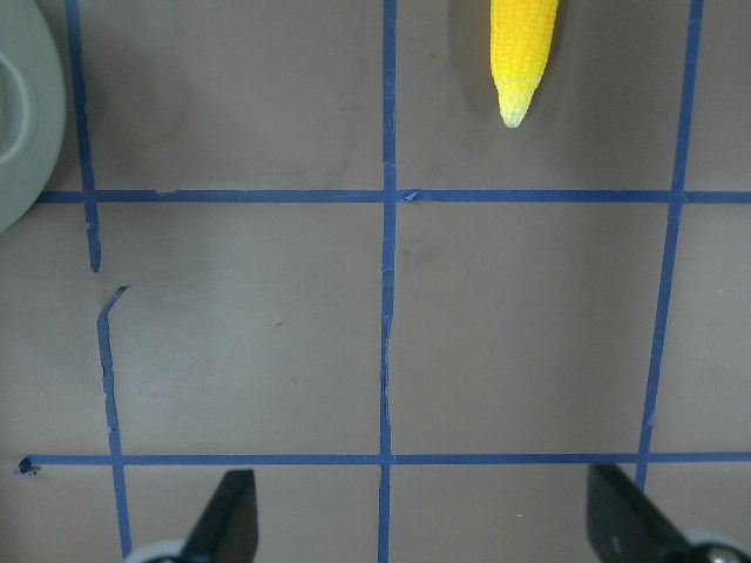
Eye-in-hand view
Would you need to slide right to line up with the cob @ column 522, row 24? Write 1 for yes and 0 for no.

1

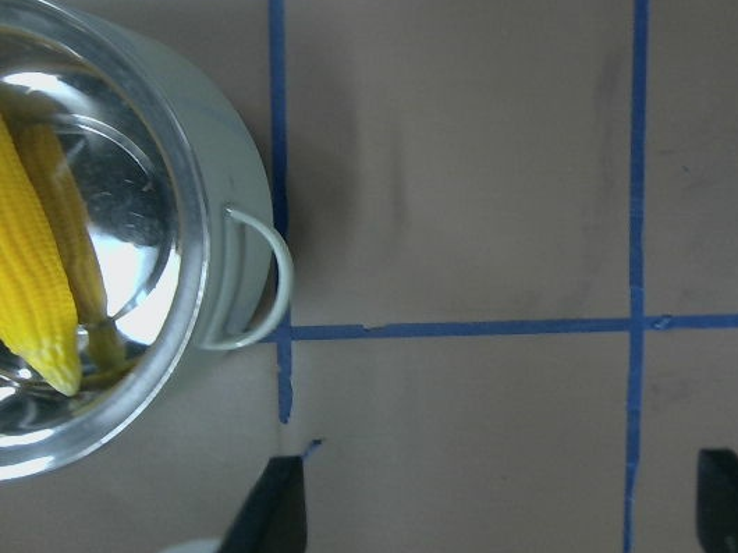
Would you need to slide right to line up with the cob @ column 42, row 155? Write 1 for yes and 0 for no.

0

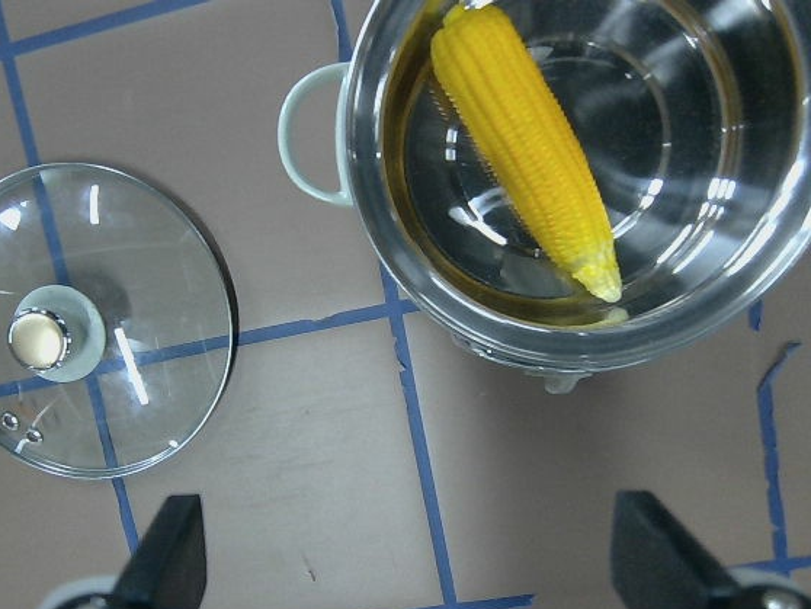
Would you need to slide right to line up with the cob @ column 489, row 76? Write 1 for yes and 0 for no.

1

